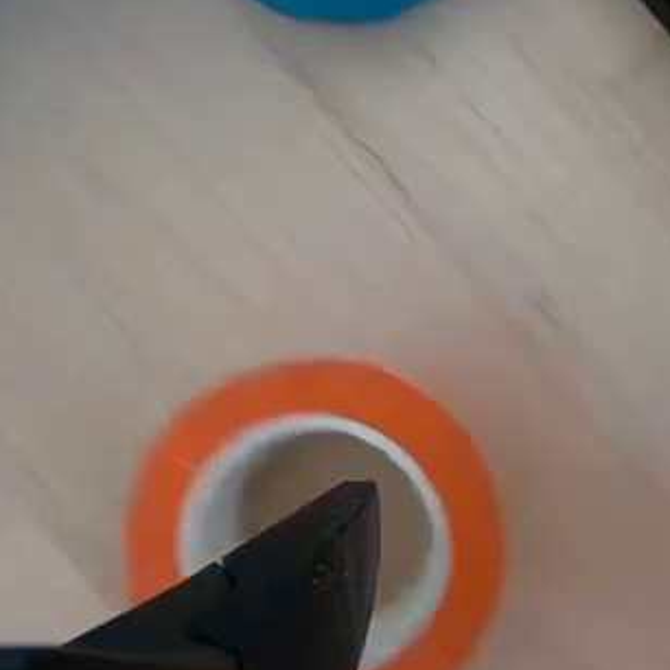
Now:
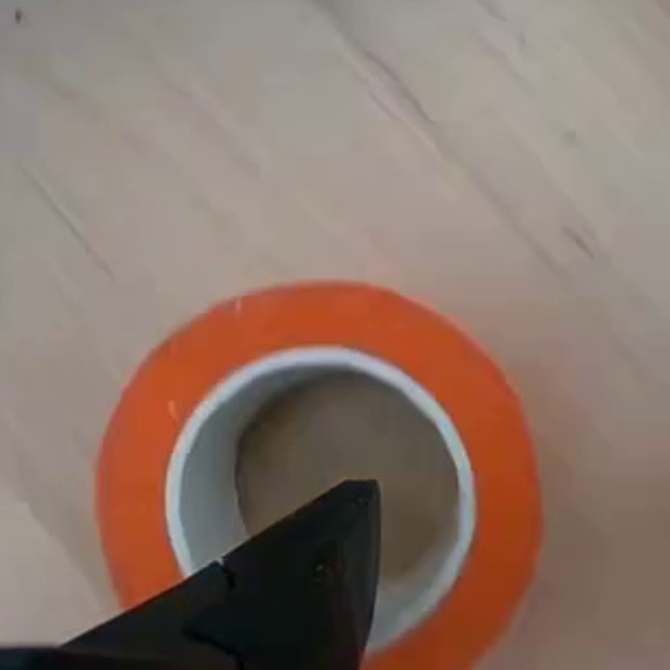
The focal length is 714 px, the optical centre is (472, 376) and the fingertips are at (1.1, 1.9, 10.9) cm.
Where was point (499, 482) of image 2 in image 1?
[469, 530]
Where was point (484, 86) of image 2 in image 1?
[462, 175]
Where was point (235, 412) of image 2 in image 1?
[241, 471]
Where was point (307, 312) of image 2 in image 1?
[305, 383]
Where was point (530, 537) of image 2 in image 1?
[498, 575]
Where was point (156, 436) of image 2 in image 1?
[173, 492]
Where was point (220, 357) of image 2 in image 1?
[229, 423]
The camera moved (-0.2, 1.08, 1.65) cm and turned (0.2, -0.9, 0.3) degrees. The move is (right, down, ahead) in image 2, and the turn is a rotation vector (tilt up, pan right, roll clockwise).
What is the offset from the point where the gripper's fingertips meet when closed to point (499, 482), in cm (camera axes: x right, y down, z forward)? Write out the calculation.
Same point in image 1: (469, 530)
Lens distortion: small
Without the rotation = (469, 530) rotated by (-0.2, 0.9, -0.3) degrees = (481, 533)
Disparity in y = 533 - 482 = 51 px
Pixels from centre = 533 - 376 = 157 px
Depth = (focal length * move down - pixels from centre * move ahead) / disparity = (714 * 1.08 - 157 * 1.65) / 51 = (771.12 - 259.05) / 51 = 512.07 / 51 = 10.0 cm
Right of the camera = (x - centre x) * depth / focal length = (499 - 472) * 10.0 / 714 = 0.4 cm
Down from the camera = (y - centre y) * depth / focal length = (482 - 376) * 10.0 / 714 = 1.5 cm
Offset = (right, down, depth) - fingertips = (0.4, 1.5, 10.0) - (1.1, 1.9, 10.9) = (-0.7, -0.4, -0.9) cm
Between the fingers? yes
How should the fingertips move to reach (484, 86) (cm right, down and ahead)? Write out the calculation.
Same point in image 1: (462, 175)
Lens distortion: small
Without the rotation = (462, 175) rotated by (-0.2, 0.9, -0.3) degrees = (472, 178)
Disparity in y = 178 - 86 = 92 px
Pixels from centre = 178 - 376 = -198 px
Depth = (focal length * move down - pixels from centre * move ahead) / disparity = (714 * 1.08 - (-198) * 1.65) / 92 = (771.12 - (-326.7)) / 92 = 1097.82 / 92 = 11.9 cm
Right of the camera = (x - centre x) * depth / focal length = (484 - 472) * 11.9 / 714 = 0.2 cm
Down from the camera = (y - centre y) * depth / focal length = (86 - 376) * 11.9 / 714 = -4.8 cm
Offset = (right, down, depth) - fingertips = (0.2, -4.8, 11.9) - (1.1, 1.9, 10.9) = (-0.9, -6.7, 1.0) cm
Between the fingers? no
